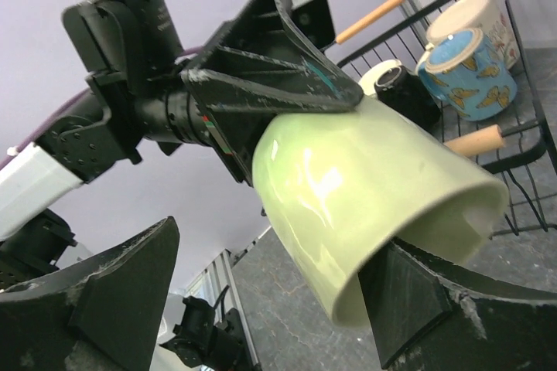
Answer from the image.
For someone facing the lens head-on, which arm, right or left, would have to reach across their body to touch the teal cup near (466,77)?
Right
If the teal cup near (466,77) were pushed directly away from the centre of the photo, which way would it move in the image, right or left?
Right
